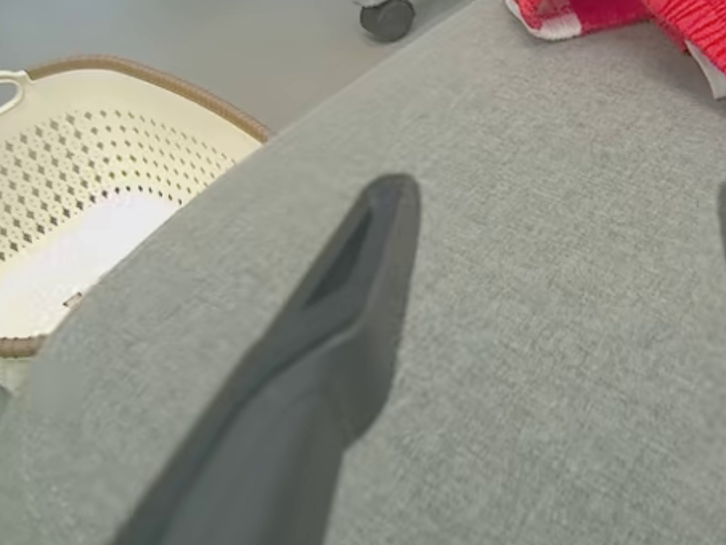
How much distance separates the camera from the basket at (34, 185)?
Roughly 778 millimeters from the viewpoint.

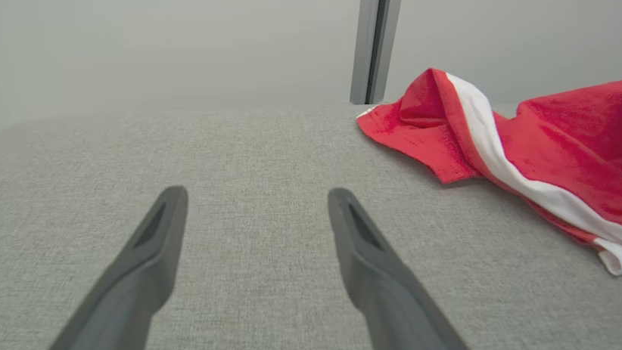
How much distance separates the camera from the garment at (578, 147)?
Roughly 262 millimeters from the viewpoint.

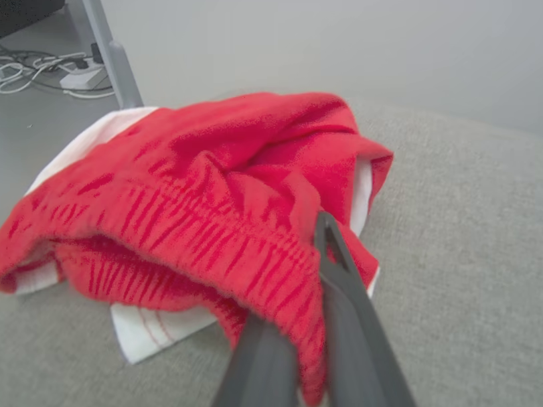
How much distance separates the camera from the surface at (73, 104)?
Roughly 1149 millimeters from the viewpoint.

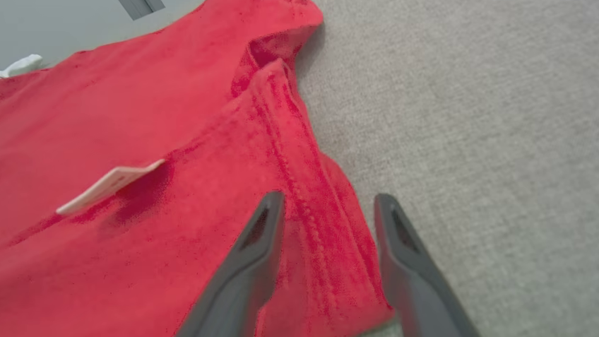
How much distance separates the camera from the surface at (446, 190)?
Roughly 114 millimeters from the viewpoint.

